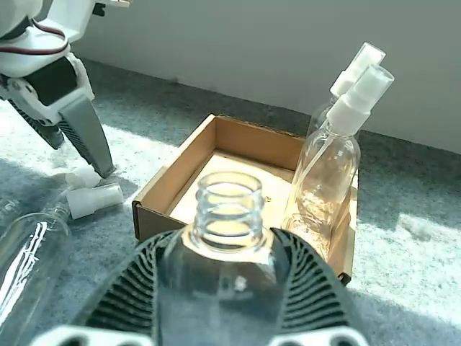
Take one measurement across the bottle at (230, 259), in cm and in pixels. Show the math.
Actual size ~ 4.0 cm
Endpoints: (161, 259), (287, 259)
Size in the image = 287 - 161 = 126 px
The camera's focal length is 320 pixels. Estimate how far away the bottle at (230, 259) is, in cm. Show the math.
Depth = focal length * actual size / size in the image = 320 * 4.0 / 126 = 10.2 cm
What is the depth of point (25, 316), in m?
0.20
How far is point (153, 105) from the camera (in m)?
0.42
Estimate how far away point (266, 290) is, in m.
0.10
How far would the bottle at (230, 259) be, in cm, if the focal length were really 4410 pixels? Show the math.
Depth = focal length * actual size / size in the image = 4410 * 4.0 / 126 = 140.0 cm
